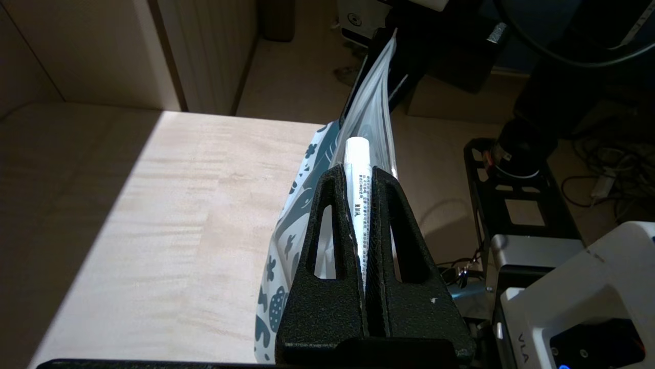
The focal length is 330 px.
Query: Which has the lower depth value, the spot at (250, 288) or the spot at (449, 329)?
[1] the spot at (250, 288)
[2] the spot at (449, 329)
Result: 2
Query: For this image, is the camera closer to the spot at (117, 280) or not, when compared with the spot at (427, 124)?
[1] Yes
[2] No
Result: 1
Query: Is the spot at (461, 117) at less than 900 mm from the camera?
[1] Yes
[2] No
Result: 2
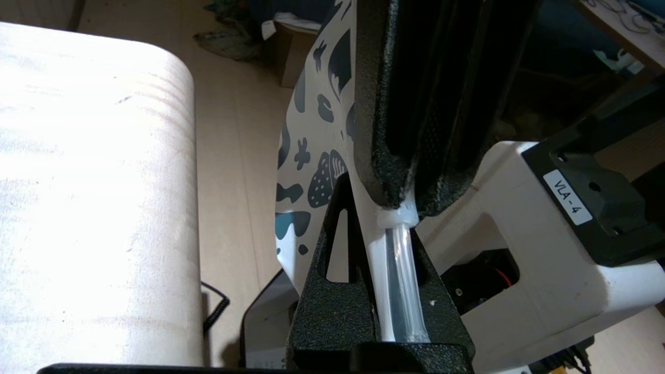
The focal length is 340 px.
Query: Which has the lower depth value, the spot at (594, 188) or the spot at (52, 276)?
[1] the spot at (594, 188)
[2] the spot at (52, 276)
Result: 2
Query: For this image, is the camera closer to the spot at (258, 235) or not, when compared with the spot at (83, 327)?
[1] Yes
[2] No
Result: 2
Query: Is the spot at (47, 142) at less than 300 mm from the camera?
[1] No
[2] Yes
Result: 2
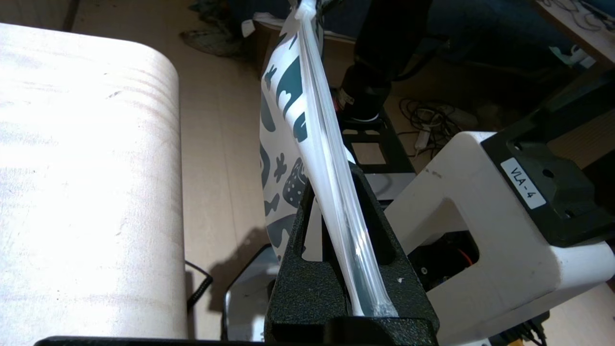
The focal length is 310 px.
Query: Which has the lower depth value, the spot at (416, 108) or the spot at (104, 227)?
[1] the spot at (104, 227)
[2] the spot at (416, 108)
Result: 1
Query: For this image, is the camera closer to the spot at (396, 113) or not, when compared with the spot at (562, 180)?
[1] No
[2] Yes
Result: 1
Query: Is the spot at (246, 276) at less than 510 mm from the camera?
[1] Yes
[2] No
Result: 2
